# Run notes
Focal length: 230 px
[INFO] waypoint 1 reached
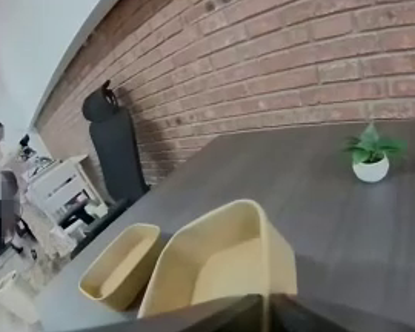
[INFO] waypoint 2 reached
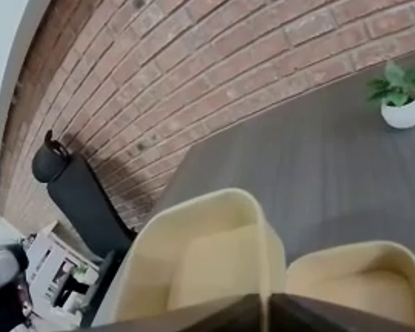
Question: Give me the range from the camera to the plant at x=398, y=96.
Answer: 22.2 cm

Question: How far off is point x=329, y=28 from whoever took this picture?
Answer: 44.7 cm

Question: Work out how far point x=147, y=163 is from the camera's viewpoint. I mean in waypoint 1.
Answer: 156.2 cm

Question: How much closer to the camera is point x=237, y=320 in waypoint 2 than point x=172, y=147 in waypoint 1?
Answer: 117.0 cm

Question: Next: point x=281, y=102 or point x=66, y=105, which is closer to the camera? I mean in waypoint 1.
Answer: Point x=281, y=102

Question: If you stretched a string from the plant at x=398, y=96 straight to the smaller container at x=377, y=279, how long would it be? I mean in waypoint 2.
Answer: 22.7 cm

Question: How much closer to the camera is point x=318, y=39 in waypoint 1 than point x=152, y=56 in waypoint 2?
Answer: 15.6 cm

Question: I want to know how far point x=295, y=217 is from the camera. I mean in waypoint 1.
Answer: 35.5 cm

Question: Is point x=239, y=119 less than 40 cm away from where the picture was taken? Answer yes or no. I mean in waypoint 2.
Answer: No

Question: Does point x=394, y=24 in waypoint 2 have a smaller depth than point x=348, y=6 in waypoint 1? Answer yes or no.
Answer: Yes

